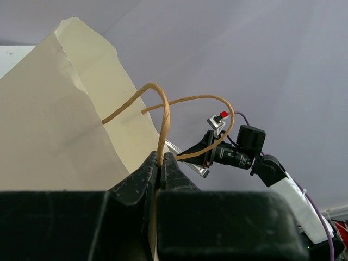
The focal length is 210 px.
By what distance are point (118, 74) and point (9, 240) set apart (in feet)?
0.864

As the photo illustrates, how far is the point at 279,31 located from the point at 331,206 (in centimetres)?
70.4

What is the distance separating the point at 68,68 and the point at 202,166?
46.4cm

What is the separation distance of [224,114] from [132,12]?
0.485 metres

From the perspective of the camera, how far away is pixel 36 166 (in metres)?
0.221

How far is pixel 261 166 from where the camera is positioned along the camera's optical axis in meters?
0.556

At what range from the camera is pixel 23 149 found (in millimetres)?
220

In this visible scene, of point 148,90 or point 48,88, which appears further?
point 148,90

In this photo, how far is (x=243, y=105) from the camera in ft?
2.527

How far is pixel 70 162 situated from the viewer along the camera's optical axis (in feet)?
0.682

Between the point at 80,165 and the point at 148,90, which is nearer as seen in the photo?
the point at 80,165

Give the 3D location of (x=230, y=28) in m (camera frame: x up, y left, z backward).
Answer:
(0.336, -0.195, -0.684)

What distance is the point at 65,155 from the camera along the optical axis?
208 millimetres

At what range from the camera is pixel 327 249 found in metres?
0.510

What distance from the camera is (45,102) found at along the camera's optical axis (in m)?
0.198

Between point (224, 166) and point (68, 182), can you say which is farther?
point (224, 166)

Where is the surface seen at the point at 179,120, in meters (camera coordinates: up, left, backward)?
(0.046, -0.037, -0.860)
